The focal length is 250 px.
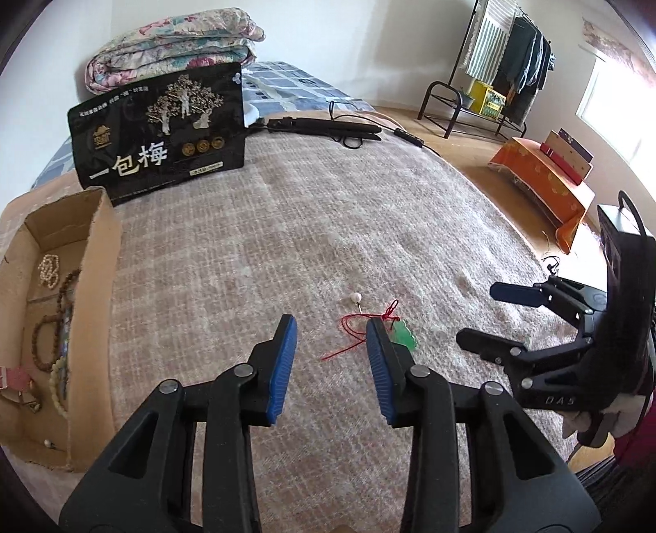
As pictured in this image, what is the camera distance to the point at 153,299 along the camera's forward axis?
0.183 meters

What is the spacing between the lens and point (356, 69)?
4.596 ft

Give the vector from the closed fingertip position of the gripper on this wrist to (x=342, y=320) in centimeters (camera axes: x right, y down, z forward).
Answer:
(1.1, 1.6, 7.2)

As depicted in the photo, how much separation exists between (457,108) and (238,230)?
180.3 centimetres

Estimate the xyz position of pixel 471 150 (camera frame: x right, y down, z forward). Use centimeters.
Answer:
(105.3, -79.7, 153.2)

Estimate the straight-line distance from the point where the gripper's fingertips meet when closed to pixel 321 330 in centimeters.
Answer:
7.1

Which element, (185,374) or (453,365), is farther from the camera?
(453,365)

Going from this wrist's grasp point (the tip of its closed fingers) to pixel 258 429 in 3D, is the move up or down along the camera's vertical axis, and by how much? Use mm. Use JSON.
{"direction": "down", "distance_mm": 83}

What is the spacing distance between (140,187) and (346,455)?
360 mm

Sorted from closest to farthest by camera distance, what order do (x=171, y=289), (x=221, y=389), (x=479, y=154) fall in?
(x=221, y=389), (x=171, y=289), (x=479, y=154)

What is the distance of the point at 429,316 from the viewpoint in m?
0.222

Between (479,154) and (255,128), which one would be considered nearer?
(255,128)

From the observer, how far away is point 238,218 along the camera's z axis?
0.259 meters

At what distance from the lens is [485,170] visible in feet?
4.433

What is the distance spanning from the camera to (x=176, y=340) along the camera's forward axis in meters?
0.166

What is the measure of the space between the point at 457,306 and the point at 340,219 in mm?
159

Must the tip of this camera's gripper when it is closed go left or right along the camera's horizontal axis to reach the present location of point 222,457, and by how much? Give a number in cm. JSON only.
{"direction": "left", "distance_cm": 2.5}

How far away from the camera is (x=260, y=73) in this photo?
0.863 m

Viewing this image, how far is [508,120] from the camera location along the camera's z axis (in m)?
1.697

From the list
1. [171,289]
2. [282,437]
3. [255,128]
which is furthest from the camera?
[255,128]

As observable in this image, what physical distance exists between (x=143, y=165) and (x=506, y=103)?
2659mm

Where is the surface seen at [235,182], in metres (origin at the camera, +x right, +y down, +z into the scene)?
(-0.120, -0.097, 0.299)

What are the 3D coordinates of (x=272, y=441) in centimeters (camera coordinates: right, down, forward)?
(-3.9, 12.5, 13.7)

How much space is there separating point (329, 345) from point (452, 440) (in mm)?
149

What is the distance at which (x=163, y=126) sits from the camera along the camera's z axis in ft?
0.744

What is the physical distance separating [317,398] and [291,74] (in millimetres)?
1183

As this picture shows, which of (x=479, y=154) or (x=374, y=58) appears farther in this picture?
(x=479, y=154)
